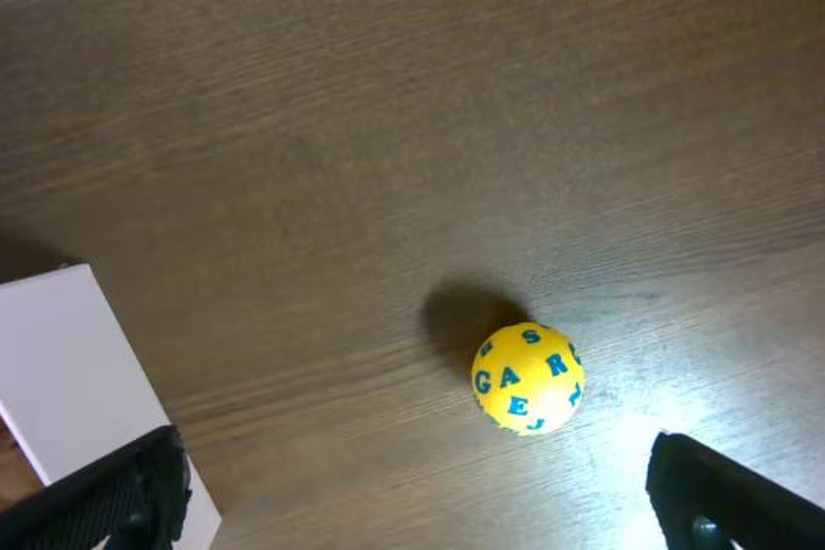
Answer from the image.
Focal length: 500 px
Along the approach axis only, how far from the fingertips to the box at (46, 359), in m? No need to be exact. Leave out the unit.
0.12
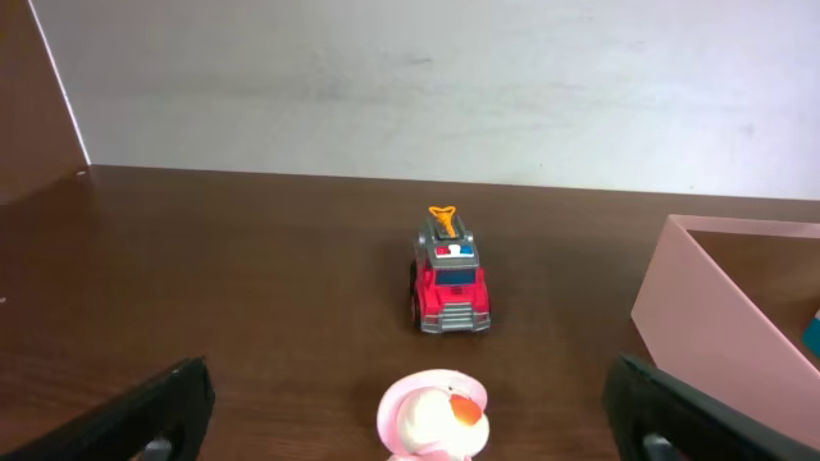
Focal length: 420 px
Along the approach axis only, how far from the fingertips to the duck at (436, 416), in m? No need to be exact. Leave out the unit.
0.09
